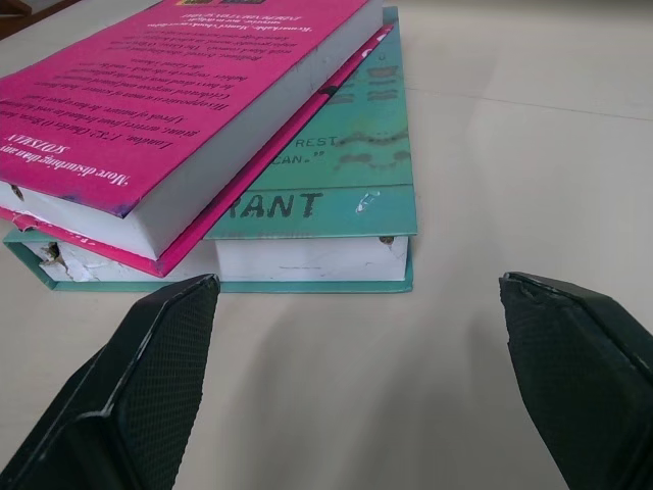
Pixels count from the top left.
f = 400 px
**Is the distance from the camera to the surface at 400,184 smaller than the distance from the camera to the surface at 313,30? Return JSON.**
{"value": true}

**Tell me how far into the scene the surface at 308,287 sits, measured from the camera. Answer in inches. Round it. Return JSON.**
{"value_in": 6}

**Is the separation between the surface at 45,123 and the camera under 4.5 inches? Return JSON.**
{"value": false}

